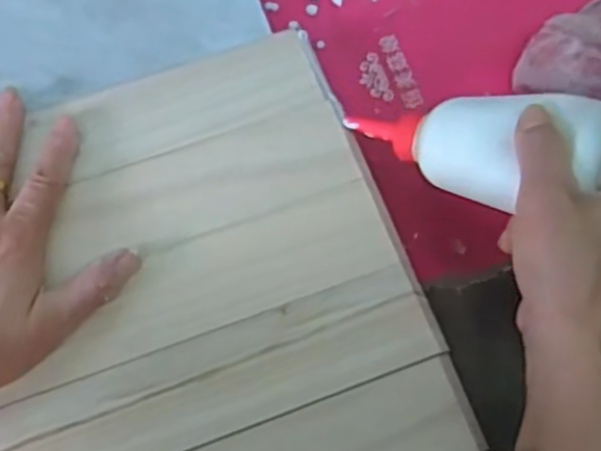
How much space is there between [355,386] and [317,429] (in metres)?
0.031

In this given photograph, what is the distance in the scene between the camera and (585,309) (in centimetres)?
33.4

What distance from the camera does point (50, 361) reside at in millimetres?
398

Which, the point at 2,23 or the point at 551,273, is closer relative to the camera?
the point at 551,273

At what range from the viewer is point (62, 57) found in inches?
18.57

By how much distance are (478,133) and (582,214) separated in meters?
0.080

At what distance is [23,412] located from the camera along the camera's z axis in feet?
1.281

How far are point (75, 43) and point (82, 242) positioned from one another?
0.144 metres

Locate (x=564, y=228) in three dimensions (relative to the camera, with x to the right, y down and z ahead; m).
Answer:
(0.124, 0.001, 0.342)

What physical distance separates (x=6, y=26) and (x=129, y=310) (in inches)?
8.45

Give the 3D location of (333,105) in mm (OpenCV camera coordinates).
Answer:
(20, -75, 458)

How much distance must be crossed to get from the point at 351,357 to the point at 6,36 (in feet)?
1.001

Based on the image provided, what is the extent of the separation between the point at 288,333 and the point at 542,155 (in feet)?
0.540

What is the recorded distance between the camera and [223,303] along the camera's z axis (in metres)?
0.411

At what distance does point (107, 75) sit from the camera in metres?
0.467

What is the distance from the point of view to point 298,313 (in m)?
0.412

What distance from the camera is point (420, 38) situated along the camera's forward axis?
1.688 ft

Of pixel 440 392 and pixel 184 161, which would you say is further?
pixel 184 161

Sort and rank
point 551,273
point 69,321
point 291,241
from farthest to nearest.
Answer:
point 291,241
point 69,321
point 551,273

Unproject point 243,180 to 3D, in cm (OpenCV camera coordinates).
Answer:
(-3.5, -2.7, 44.1)

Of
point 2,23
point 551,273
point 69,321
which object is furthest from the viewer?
point 2,23

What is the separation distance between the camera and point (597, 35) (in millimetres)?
478
